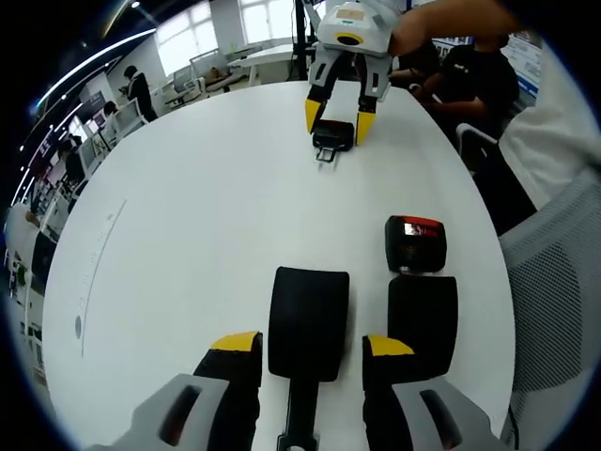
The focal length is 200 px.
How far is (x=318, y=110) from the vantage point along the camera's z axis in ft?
0.714

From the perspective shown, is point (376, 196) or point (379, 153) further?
point (379, 153)

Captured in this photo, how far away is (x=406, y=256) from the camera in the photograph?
5.30 inches

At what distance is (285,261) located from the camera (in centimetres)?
16.5

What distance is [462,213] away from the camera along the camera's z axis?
178 millimetres

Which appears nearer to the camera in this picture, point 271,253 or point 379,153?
point 271,253

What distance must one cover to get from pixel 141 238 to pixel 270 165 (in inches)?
7.71

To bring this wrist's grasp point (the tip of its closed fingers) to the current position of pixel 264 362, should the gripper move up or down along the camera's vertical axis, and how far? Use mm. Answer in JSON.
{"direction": "down", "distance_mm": 34}

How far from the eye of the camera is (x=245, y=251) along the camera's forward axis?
17.2 cm

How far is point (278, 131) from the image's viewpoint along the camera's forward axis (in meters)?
0.272

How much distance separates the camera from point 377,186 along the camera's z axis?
20.1 centimetres

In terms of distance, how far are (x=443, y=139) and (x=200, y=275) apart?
0.408 meters

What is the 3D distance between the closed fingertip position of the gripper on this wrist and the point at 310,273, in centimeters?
3.8

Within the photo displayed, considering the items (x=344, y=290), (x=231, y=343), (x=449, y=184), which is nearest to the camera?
(x=231, y=343)

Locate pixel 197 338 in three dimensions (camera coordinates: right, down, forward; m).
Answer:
(-0.092, 0.084, 0.133)

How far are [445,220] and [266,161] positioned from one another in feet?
0.730

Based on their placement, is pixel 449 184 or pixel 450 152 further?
pixel 450 152

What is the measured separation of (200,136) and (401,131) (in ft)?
1.171

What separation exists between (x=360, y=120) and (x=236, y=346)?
10.00 inches

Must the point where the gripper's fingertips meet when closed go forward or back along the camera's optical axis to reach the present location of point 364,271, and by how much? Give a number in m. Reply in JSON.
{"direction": "forward", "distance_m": 0.041}

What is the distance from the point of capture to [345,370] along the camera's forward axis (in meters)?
0.118

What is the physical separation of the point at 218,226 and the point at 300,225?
8.5cm

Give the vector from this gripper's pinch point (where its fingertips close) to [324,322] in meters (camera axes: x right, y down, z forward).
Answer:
(0.007, -0.008, -0.003)

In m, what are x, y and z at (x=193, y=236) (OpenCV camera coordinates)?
(-0.119, -0.002, 0.185)

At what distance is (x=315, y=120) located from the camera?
0.227 metres

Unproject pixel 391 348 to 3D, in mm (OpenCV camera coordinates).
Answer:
(43, 55, 83)

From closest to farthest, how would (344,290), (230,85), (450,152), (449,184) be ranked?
(344,290), (449,184), (450,152), (230,85)
